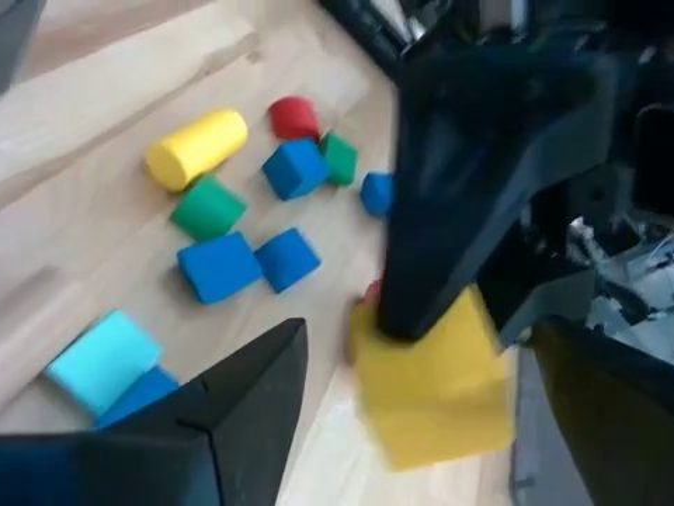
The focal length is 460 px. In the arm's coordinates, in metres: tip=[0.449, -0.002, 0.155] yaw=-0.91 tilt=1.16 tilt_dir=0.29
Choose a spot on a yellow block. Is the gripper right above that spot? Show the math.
Yellow block: at (435, 399)
Spot straight below the gripper: (417, 332)
Gap right in the image ≈ -0.001 m
Gap up in the image ≈ -0.019 m
Image right, in the arm's axes = (cos(yaw), sin(yaw)) = (cos(-0.91), sin(-0.91)) = (0.614, -0.790)
Image up, in the arm's axes = (-sin(yaw), cos(yaw)) = (0.790, 0.614)
Move = gap right * image right + gap up * image up = -0.001 * (0.614, -0.790) + (-0.019) * (0.790, 0.614) = (-0.016, -0.011) m
Goal = tip + move = (0.449, -0.002) + (-0.016, -0.011) = (0.433, -0.013) m
Distance to move = sqrt((-0.016)^2 + (-0.011)^2) = 0.019 m
Lined up (within 0.02 m)? 0.019 < 0.02, so yes
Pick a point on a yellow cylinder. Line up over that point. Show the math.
Yellow cylinder: at (193, 149)
Spot straight below the gripper: (417, 332)
Gap right in the image ≈ -0.043 m
Gap up in the image ≈ 0.153 m
Image right, in the arm's axes = (cos(yaw), sin(yaw)) = (cos(-0.91), sin(-0.91)) = (0.614, -0.790)
Image up, in the arm's axes = (-sin(yaw), cos(yaw)) = (0.790, 0.614)
Move = gap right * image right + gap up * image up = -0.043 * (0.614, -0.790) + 0.153 * (0.790, 0.614) = (0.094, 0.128) m
Goal = tip + move = (0.449, -0.002) + (0.094, 0.128) = (0.543, 0.126) m
Distance to move = sqrt(0.094^2 + 0.128^2) = 0.159 m
Lined up already (within 0.02 m)? 0.159 >= 0.02, so no
